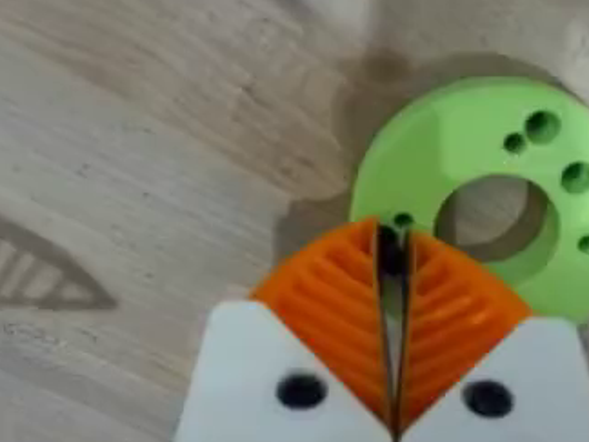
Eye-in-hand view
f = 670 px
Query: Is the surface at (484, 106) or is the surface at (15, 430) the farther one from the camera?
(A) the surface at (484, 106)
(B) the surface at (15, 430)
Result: (B)
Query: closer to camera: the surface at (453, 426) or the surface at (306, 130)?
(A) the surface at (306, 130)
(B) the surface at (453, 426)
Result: (B)
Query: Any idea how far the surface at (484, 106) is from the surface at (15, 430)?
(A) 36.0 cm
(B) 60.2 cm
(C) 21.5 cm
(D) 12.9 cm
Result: (C)
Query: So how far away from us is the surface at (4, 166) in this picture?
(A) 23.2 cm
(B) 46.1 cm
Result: (A)
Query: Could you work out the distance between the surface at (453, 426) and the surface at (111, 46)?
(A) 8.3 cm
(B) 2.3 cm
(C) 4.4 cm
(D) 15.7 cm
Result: (D)
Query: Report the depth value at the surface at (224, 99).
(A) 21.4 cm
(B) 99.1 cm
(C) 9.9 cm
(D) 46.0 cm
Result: (A)
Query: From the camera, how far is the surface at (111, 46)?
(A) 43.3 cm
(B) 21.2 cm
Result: (B)
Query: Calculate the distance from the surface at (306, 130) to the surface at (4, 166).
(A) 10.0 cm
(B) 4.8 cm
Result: (A)
